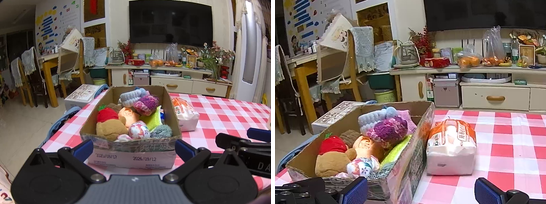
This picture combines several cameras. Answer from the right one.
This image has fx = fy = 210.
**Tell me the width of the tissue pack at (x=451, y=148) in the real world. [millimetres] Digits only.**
96

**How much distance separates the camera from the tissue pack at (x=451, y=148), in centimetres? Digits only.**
38.2

